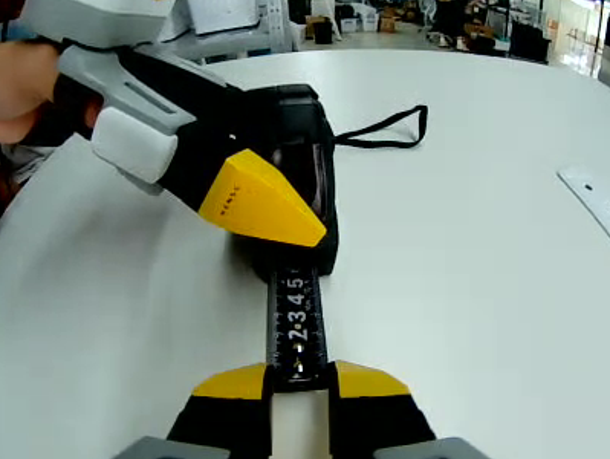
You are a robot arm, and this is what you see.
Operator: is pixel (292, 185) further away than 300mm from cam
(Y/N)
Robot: N
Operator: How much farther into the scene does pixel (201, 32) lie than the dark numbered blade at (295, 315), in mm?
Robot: I'd say 937mm.
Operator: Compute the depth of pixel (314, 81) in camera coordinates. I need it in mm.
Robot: Its depth is about 403mm.
